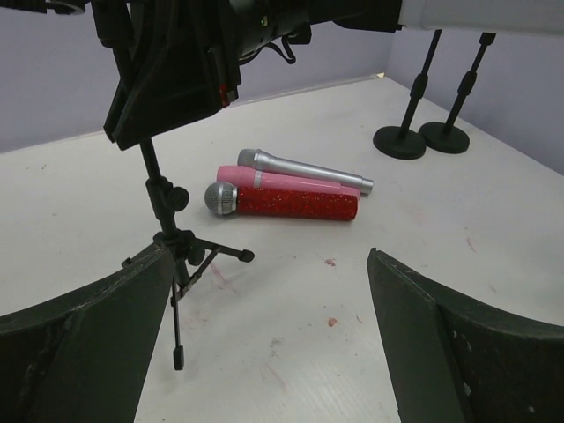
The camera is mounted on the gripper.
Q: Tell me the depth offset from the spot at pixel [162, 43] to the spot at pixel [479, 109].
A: Looks like 24.0 in.
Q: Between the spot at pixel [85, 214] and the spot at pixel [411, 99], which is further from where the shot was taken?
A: The spot at pixel [411, 99] is the more distant one.
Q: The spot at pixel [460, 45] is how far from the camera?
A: I'd say 32.6 in.
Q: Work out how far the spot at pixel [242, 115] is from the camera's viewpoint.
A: 30.3 in from the camera.
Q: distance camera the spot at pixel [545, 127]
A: It's about 28.9 in away.
